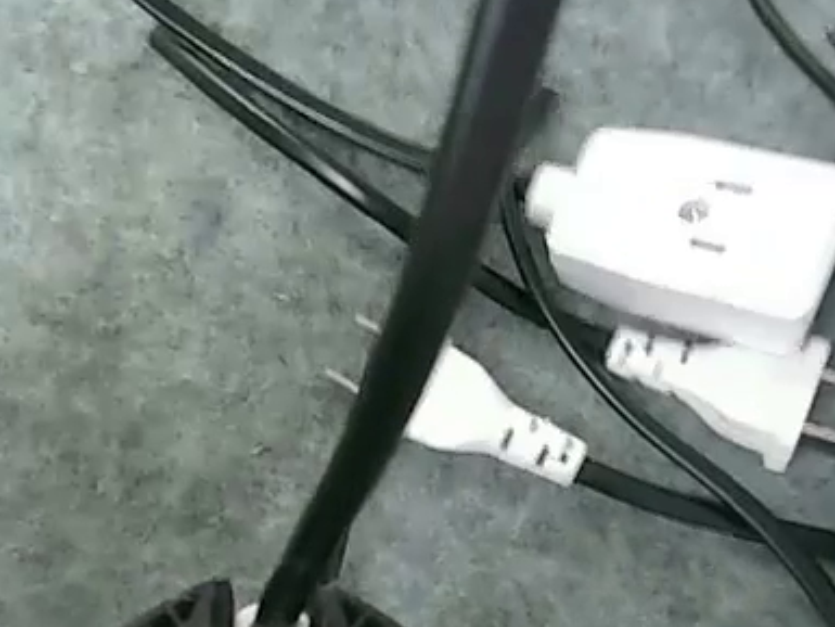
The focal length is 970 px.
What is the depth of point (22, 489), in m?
0.216
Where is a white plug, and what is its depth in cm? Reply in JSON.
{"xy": [710, 237], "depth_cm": 17.9}
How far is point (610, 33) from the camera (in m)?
0.213
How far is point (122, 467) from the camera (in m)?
0.213
